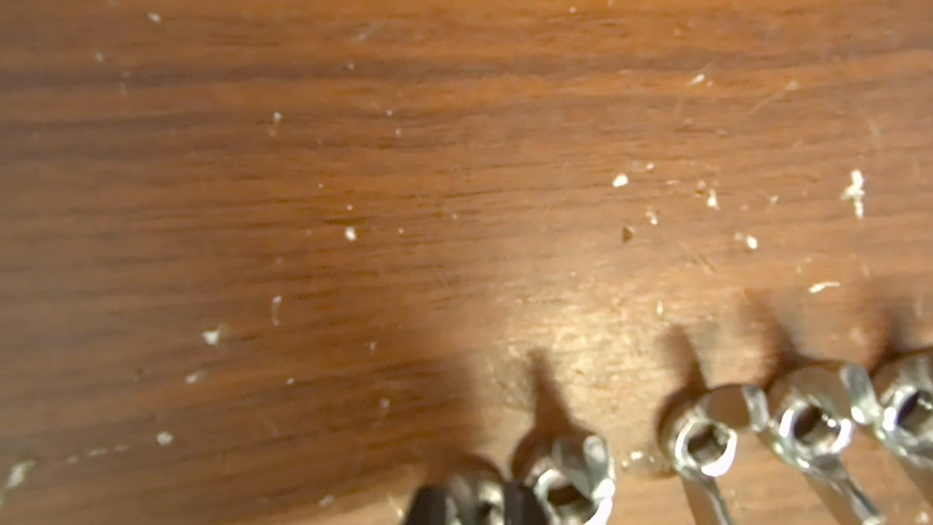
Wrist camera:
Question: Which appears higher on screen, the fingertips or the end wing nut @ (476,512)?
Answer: The fingertips.

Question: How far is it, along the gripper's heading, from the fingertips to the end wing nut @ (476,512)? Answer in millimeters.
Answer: 6 mm.

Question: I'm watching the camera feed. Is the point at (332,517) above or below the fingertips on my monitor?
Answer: Below.

